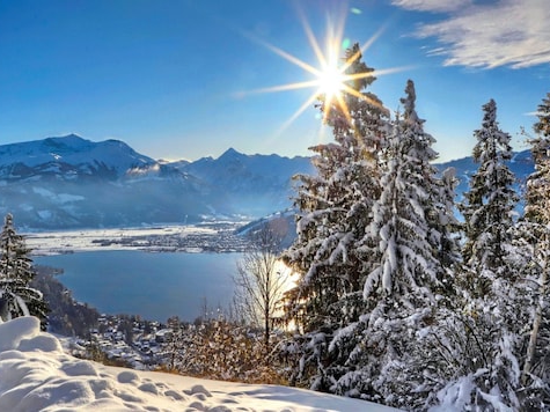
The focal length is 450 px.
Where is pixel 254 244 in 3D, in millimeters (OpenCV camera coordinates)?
(-1046, 1986, 23295)

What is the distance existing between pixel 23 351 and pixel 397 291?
31.0 ft

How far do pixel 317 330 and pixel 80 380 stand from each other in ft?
35.1

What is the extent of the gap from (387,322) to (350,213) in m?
4.63

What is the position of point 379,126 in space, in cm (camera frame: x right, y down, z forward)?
(346, -263, 1492)

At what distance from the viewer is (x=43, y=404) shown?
4365mm

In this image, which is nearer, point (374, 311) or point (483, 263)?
point (374, 311)

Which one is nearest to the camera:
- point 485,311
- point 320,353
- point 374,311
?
point 485,311

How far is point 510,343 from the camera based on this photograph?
8.07m

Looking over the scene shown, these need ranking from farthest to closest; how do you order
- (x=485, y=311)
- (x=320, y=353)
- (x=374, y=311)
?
(x=320, y=353), (x=374, y=311), (x=485, y=311)

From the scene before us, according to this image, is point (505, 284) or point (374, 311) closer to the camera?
point (505, 284)

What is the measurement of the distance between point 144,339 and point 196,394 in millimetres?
64793

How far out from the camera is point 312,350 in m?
14.3

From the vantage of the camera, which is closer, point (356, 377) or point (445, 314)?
point (445, 314)

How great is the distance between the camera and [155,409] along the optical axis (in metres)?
4.82

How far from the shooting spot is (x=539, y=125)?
54.6 ft

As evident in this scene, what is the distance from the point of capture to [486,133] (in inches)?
643

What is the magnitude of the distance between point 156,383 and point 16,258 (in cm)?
2101

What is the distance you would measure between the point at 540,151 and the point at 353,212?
749 centimetres

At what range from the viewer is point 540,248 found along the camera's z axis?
9.40 metres

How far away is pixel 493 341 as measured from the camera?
8.99m

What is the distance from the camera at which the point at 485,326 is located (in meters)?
9.08

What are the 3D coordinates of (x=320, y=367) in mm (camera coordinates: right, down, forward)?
(1377, 4888, 13698)
